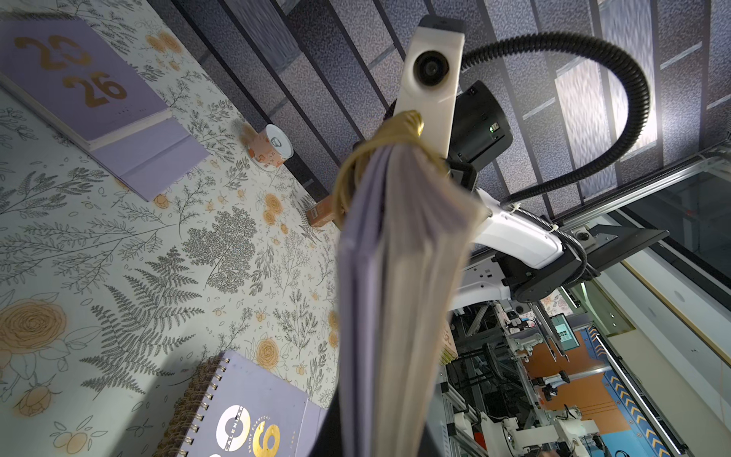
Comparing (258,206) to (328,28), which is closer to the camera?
(258,206)

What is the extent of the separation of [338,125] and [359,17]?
0.215 meters

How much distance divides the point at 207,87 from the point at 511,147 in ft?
2.349

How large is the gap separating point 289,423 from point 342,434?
12.64 inches

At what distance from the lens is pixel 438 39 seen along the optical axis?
15.2cm

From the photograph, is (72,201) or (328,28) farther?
(328,28)

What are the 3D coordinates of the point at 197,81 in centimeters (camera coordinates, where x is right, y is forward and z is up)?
(-34.1, 50.6, 26.9)

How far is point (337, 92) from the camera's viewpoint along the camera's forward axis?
0.615 m

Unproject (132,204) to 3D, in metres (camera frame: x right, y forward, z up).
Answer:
(-0.294, 0.317, 0.026)

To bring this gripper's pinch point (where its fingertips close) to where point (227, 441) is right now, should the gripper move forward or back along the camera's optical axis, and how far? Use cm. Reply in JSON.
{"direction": "forward", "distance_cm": 15.5}

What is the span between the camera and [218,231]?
15.81 inches

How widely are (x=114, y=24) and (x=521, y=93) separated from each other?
77.8 cm

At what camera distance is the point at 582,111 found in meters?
0.605

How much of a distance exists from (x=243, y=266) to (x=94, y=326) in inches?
7.14

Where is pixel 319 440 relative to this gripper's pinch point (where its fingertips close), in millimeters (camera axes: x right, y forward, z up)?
(-12, -35, 3)

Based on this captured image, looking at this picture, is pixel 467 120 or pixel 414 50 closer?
pixel 414 50

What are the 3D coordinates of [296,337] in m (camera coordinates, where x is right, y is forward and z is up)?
(-0.126, 0.445, -0.179)

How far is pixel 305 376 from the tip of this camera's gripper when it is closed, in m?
0.392

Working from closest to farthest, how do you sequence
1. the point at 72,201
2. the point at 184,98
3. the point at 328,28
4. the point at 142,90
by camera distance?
the point at 72,201, the point at 142,90, the point at 184,98, the point at 328,28

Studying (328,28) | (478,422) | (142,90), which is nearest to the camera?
(142,90)

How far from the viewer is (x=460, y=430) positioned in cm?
80.3

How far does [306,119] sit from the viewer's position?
65.1 cm

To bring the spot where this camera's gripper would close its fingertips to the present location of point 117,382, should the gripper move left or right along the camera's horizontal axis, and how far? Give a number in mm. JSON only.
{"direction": "left", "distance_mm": 239}

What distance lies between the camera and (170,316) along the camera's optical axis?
30.1 cm

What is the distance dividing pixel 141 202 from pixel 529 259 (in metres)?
0.560

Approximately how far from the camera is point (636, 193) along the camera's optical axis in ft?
2.244

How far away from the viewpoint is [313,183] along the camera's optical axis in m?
0.742
